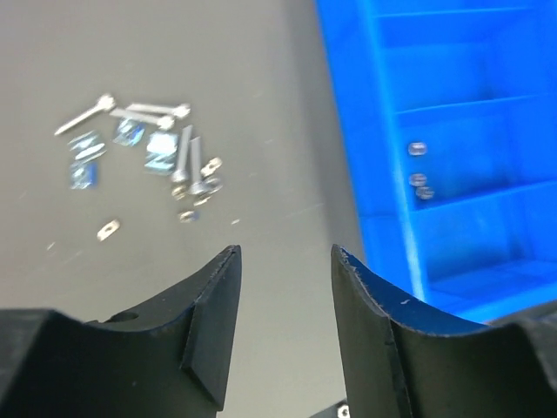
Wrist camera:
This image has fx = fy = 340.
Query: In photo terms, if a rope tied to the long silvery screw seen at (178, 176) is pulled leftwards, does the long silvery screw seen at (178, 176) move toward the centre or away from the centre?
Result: away from the centre
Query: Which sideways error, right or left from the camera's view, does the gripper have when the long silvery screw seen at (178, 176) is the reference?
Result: right
